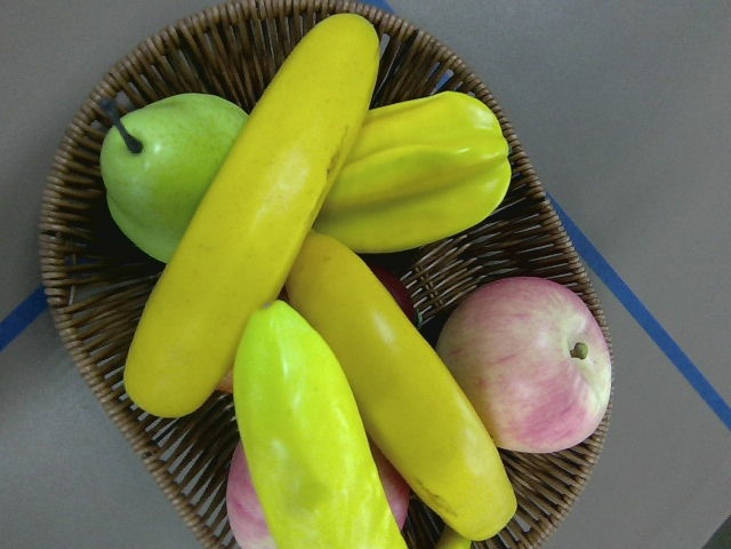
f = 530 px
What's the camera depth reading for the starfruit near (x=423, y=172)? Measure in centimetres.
That's 21.6 centimetres.
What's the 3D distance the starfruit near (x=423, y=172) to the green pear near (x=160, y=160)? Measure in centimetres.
roughly 10.0 centimetres
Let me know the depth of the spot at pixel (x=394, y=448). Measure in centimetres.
Depth: 19.8 centimetres.
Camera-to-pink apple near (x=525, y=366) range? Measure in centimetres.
That's 22.1 centimetres.
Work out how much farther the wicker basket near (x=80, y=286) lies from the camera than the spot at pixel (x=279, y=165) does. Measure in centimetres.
The gap is 5.6 centimetres.
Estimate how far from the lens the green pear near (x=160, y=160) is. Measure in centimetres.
About 18.1 centimetres from the camera.
